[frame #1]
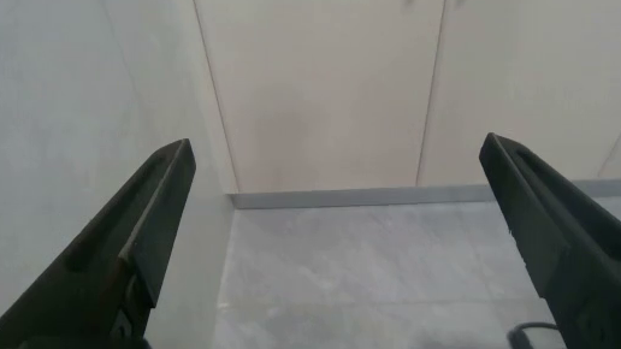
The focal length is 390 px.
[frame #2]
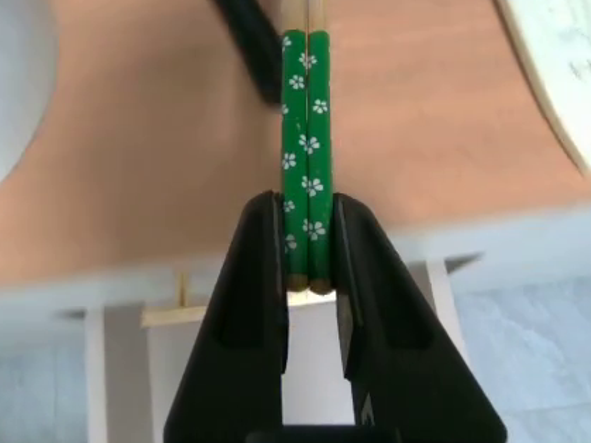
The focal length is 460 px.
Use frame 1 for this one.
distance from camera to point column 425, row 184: 899 millimetres
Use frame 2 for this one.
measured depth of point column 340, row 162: 207 millimetres
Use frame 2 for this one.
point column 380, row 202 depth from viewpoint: 204 millimetres
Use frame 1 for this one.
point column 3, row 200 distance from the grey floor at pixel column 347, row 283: 682 millimetres
